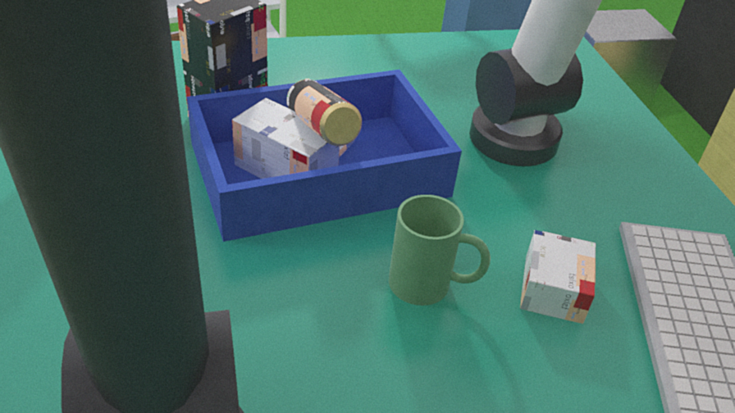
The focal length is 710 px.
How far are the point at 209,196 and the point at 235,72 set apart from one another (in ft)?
0.590

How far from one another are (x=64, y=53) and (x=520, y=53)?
0.730m

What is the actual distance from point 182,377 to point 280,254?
365 millimetres

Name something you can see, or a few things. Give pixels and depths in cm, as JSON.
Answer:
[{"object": "can", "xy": [325, 112], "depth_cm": 82.4}, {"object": "box", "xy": [278, 142], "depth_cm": 86.2}]

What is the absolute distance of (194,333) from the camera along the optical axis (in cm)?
44.8

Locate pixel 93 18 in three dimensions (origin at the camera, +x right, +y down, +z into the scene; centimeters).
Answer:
(-9.8, -6.7, 25.5)

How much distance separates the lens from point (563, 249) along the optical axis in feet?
2.622

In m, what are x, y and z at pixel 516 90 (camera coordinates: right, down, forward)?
(0.190, -0.148, 0.908)

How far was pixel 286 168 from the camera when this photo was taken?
0.879 m

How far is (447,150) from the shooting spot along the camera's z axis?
2.875ft

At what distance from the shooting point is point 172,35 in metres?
2.331

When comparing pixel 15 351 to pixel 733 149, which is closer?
pixel 15 351

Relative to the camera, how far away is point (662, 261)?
2.755ft

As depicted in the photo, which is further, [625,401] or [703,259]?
[703,259]

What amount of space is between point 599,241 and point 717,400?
0.244m

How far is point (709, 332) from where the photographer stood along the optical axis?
76.6 centimetres

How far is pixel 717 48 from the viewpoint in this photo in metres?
2.603
